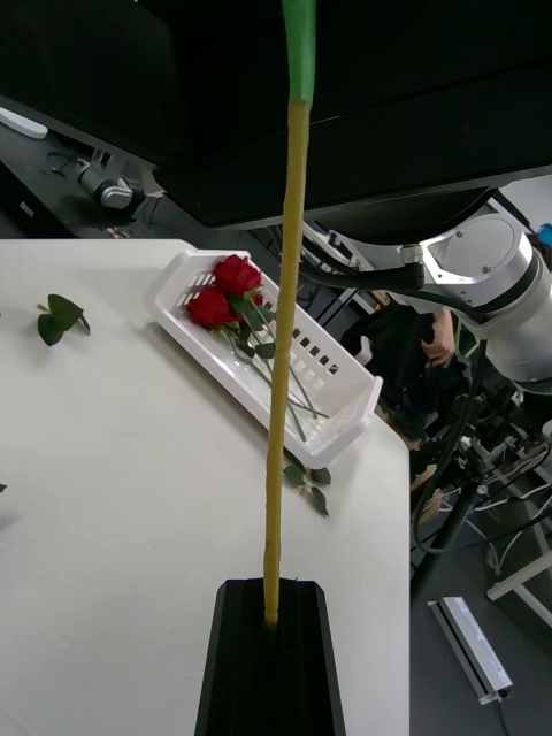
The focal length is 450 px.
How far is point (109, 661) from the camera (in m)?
0.311
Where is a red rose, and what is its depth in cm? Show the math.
Pixel: (232, 274)
Edges: (220, 262), (249, 290)
Apparent size = sqrt((249 - 220)**2 + (290 - 262)**2) = 40 px
Actual size ~ 6.7 cm
Distance from the camera = focal length * actual size / apparent size = 450 * 6.7 / 40 = 75.4 cm
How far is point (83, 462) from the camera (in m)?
0.419
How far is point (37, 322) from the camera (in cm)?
51.8
